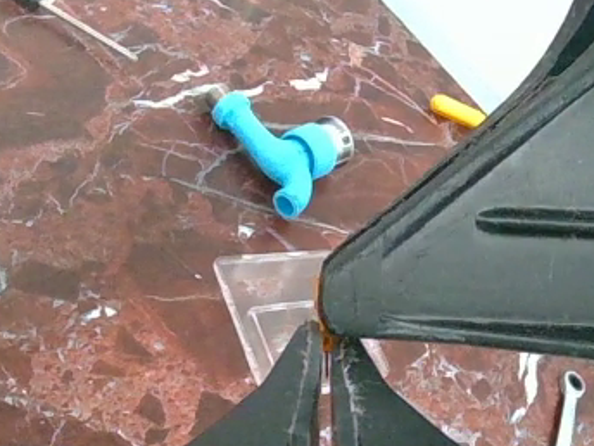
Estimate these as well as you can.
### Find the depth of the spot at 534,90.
14.6 centimeters

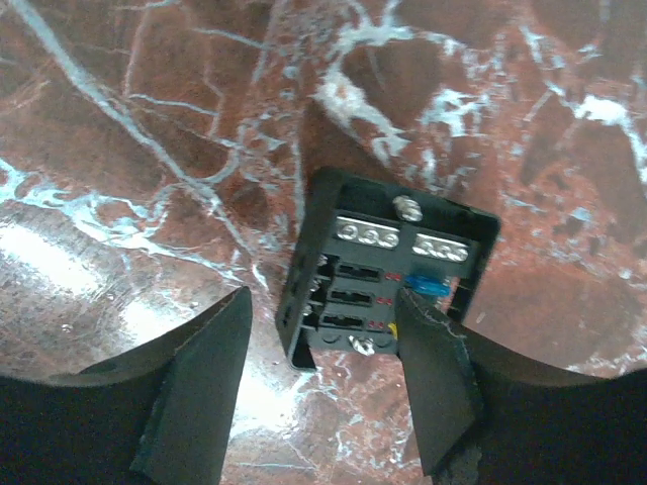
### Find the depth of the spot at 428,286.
18.1 centimeters

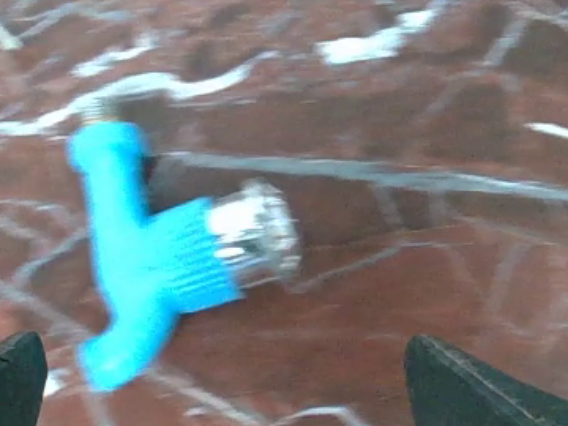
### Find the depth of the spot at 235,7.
26.9 centimeters

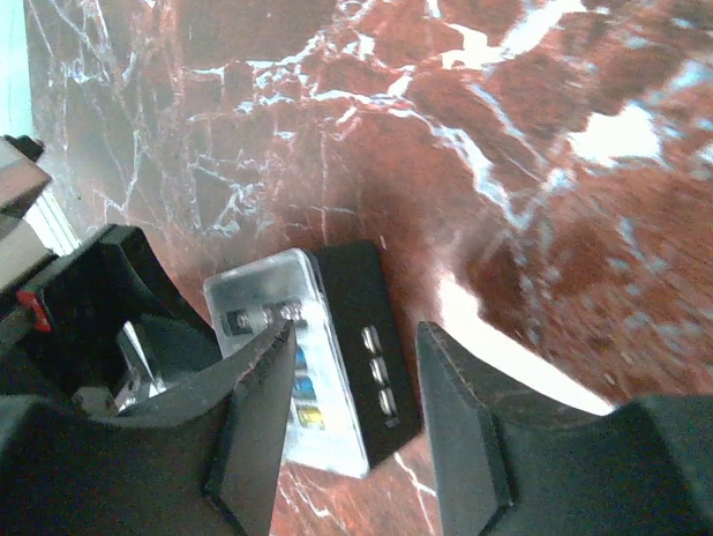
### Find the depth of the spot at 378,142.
17.3 centimeters

